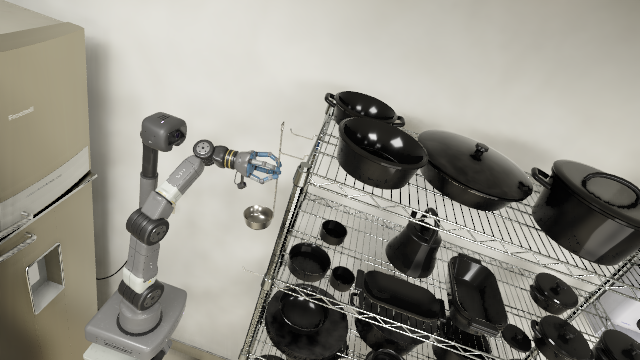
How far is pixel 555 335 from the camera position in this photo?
1.085 m

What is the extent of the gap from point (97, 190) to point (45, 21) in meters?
0.874

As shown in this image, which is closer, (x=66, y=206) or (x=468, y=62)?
(x=468, y=62)

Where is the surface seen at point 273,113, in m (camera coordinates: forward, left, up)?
(1.438, 0.177, 0.254)

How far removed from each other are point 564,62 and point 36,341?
2165 mm

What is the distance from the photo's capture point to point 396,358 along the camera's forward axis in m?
1.303

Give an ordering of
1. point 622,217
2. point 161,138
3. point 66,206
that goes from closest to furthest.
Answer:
point 622,217 → point 161,138 → point 66,206

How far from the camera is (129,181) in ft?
5.737

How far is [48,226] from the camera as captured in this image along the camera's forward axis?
1326mm

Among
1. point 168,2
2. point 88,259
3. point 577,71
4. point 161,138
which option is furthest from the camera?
point 88,259

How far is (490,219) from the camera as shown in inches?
58.56

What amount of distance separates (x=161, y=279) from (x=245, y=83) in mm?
1263

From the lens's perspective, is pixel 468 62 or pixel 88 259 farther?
pixel 88 259

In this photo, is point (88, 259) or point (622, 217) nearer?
point (622, 217)

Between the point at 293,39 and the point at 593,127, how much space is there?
1.040 meters

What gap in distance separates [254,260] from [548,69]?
4.727ft

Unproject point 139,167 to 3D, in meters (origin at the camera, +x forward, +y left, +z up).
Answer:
(1.696, 0.812, 0.056)

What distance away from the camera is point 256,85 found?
1.395 m

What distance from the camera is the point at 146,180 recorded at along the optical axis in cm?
116.5

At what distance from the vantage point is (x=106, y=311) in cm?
130.7

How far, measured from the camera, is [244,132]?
4.932ft

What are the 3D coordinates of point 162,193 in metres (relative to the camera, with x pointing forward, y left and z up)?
(1.074, 0.449, -0.038)

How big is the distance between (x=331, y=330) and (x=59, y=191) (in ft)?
3.537
